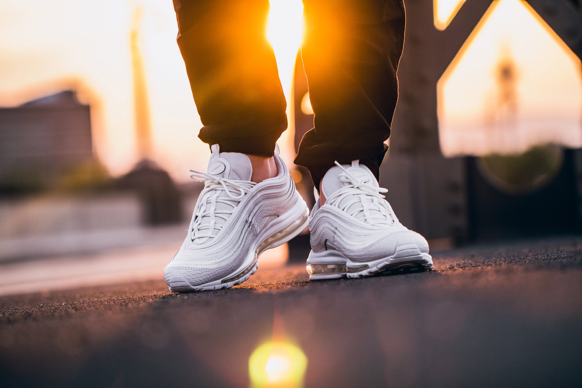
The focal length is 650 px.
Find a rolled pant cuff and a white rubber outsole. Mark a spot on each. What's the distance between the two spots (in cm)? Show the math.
Rolled pant cuff: pixel (248, 143), depth: about 102.9 cm
White rubber outsole: pixel (253, 253), depth: about 99.5 cm
Difference in the image plane: about 17.2 cm
Depth difference = 102.9 - 99.5 = 3.4 cm
Distance = sqrt(difference in the image plane^2 + depth difference^2) = sqrt(17.2^2 + 3.4^2) = 17.5 cm
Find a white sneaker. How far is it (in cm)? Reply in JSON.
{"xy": [234, 223], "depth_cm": 97.3}
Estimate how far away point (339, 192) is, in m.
0.997
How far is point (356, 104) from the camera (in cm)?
98.7
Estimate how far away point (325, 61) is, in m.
0.999
